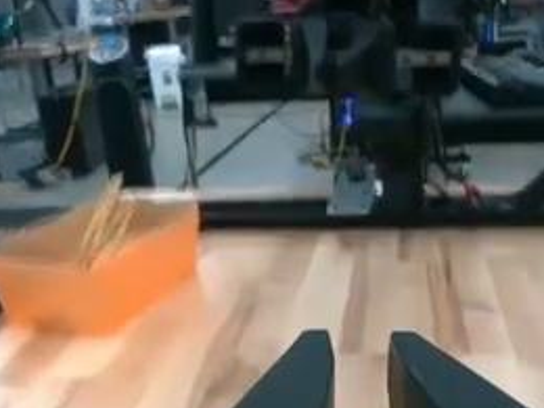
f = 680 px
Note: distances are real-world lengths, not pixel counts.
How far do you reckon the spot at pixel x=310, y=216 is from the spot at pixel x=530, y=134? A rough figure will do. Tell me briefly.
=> I'd say 0.48m.
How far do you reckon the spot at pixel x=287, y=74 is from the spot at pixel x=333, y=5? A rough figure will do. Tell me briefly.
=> I'd say 0.07m.
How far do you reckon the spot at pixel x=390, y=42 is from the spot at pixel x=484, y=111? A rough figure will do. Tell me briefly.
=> I'd say 0.60m.
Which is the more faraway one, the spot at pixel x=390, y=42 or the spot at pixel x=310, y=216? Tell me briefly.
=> The spot at pixel x=310, y=216.
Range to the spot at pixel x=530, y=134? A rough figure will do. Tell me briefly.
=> The spot at pixel x=530, y=134 sits about 1.06m away.
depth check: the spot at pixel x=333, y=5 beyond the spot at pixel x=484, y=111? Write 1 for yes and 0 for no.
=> 0
